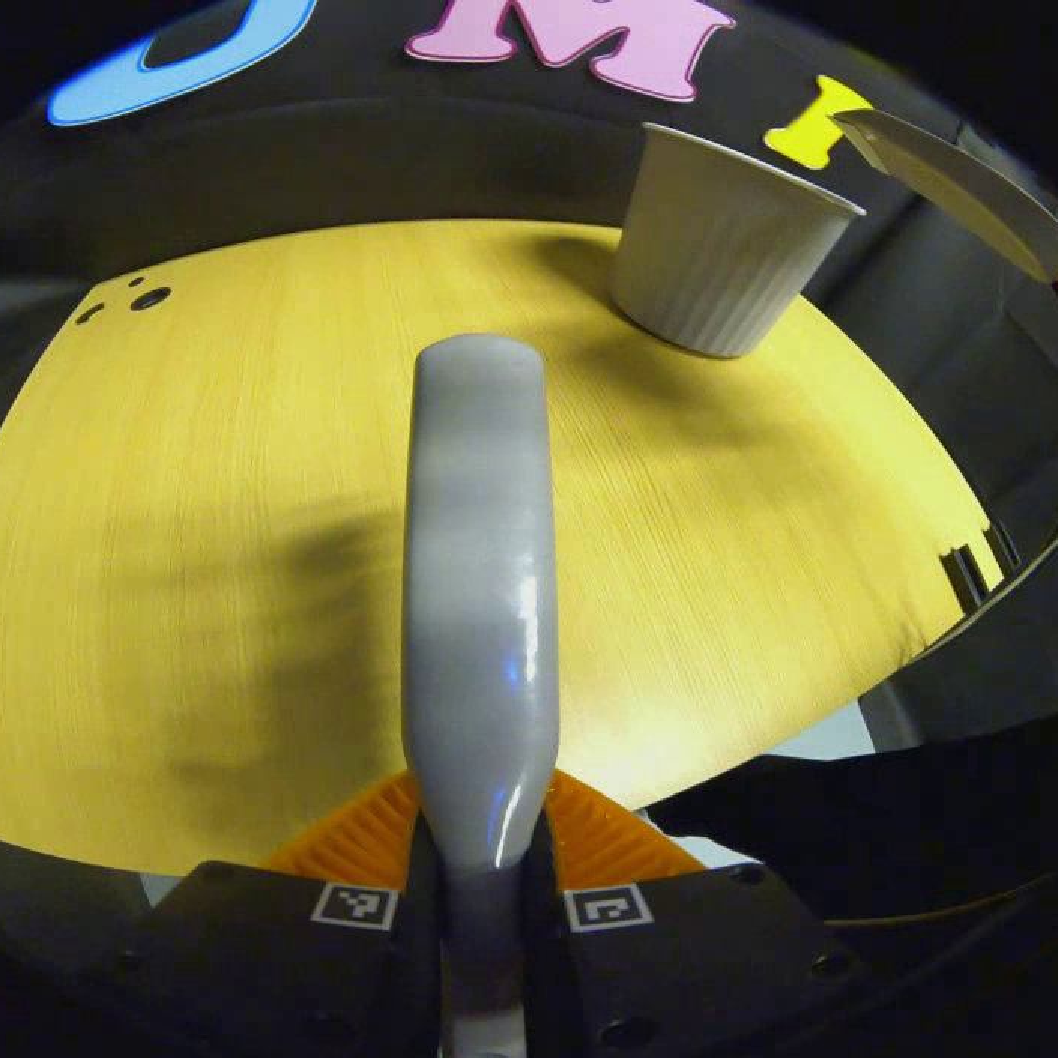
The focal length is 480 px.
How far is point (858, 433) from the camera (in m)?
0.38
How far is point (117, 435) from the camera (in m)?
0.30
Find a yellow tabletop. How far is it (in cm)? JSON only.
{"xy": [187, 571], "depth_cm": 25.6}
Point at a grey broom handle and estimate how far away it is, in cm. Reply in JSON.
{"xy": [481, 601], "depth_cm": 10.7}
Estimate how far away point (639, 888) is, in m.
0.06
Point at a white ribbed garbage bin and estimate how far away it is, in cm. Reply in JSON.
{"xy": [720, 248], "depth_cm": 27.9}
